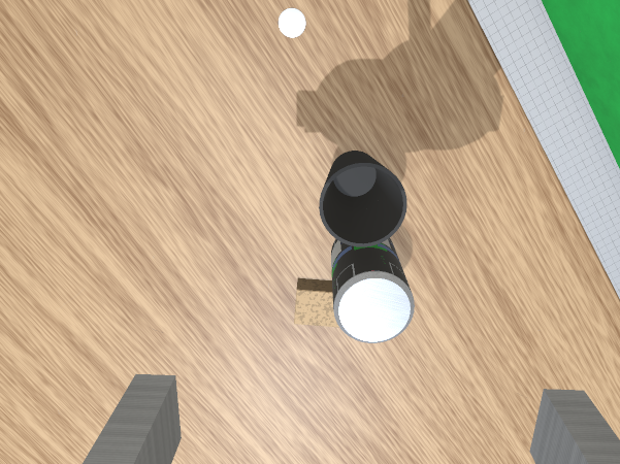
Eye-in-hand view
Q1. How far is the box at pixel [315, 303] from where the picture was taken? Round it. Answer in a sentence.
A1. Its depth is about 50 cm.

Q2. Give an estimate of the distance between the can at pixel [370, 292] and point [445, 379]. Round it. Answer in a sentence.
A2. They're about 24 cm apart.

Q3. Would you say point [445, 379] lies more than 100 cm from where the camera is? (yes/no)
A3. no

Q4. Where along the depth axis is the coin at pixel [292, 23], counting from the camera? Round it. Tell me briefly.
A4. Approximately 44 cm.

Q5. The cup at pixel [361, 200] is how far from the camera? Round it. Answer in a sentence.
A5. The camera is 48 cm from the cup at pixel [361, 200].

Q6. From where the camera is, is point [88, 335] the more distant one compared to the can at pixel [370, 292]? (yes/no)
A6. yes

